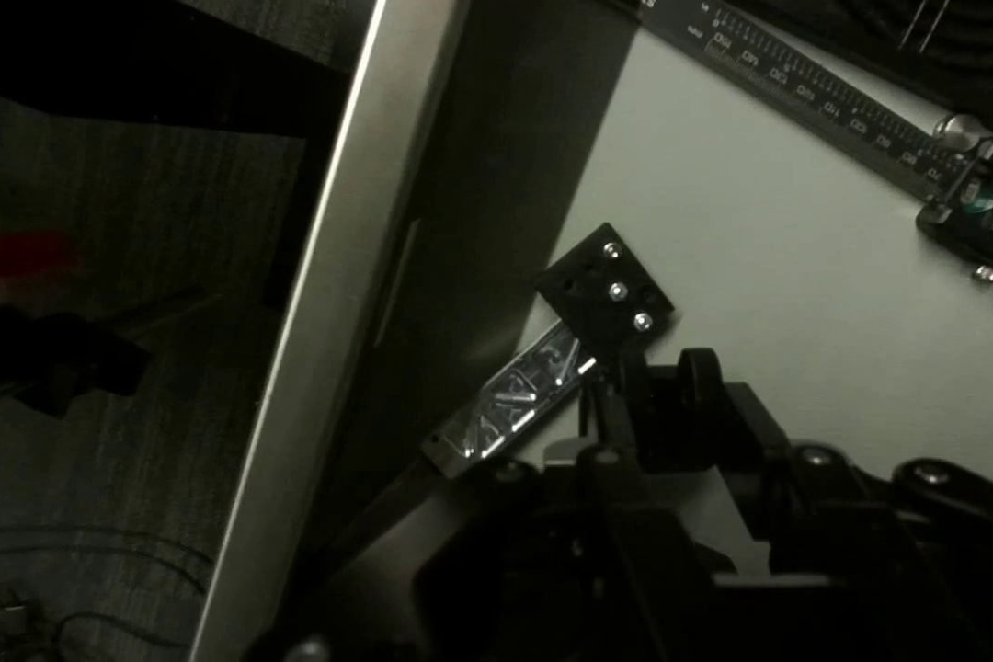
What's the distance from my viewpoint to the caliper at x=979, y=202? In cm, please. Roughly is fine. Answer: Roughly 21 cm.
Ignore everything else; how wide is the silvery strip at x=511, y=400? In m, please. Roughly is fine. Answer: Roughly 0.02 m.
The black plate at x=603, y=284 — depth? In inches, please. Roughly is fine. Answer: Roughly 8 in.
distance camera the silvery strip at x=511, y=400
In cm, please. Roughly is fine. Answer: Roughly 22 cm.
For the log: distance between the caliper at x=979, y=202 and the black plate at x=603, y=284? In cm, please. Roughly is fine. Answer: Roughly 12 cm.
